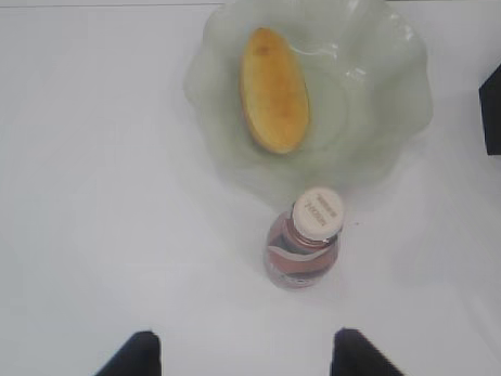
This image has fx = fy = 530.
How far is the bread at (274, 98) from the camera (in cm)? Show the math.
Actual span ≈ 11.7 cm
Edges: (261, 28), (284, 152)
Span in the image = √((284 - 261)² + (152 - 28)²) = 126 px
Depth = focal length · actual span / span in the image = 530 · 11.7 / 126 = 49.2 cm
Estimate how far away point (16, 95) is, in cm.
53.3
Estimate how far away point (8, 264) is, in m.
0.49
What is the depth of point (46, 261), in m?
0.49
